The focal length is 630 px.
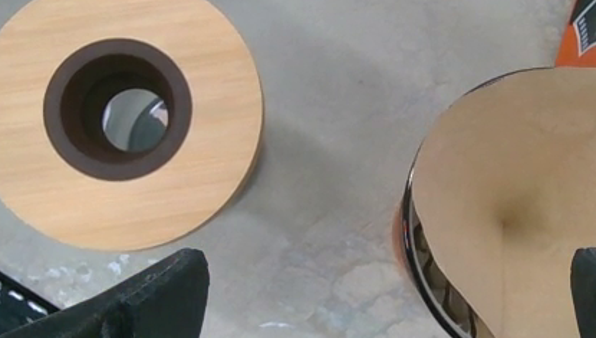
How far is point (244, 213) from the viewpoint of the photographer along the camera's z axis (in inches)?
16.21

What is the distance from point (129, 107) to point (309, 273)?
14.8 cm

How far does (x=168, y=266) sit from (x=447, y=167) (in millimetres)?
109

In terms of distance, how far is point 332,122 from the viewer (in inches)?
16.39

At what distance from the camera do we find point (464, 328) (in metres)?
0.197

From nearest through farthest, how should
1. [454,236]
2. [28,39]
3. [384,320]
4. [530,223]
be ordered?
[454,236], [530,223], [28,39], [384,320]

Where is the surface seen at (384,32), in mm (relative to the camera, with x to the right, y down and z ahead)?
(59, -92, 422)

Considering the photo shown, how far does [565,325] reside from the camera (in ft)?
0.597

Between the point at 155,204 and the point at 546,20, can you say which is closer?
the point at 155,204

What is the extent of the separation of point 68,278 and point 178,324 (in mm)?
305

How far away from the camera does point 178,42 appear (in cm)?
28.0

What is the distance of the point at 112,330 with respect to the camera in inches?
4.11

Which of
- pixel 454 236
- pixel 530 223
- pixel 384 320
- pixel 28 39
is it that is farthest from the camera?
pixel 384 320

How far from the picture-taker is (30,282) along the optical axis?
0.415m

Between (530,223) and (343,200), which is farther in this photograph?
(343,200)

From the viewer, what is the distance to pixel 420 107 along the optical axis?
41.4 cm

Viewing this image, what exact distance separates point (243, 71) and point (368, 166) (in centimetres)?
15.6

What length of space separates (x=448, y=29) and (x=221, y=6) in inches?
6.01

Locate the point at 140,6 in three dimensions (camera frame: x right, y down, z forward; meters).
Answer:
(-0.066, -0.069, 0.283)

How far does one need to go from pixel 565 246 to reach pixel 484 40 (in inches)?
8.17

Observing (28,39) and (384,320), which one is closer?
(28,39)

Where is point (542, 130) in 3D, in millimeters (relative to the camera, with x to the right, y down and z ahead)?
(91, -15, 222)

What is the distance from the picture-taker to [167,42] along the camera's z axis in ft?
0.920
